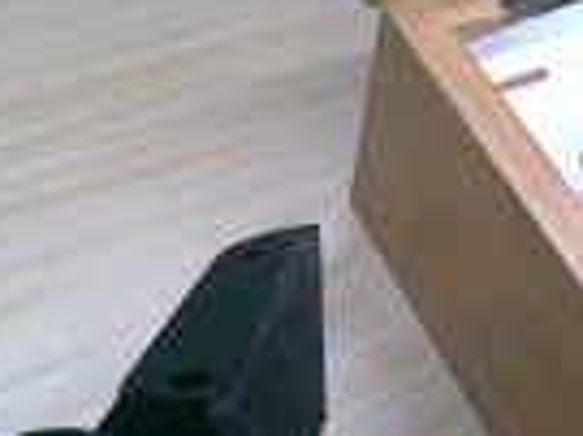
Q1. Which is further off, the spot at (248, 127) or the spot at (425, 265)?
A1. the spot at (248, 127)

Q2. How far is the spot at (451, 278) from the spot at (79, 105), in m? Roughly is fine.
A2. approximately 0.13 m

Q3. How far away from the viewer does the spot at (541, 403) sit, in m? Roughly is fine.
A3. approximately 0.20 m

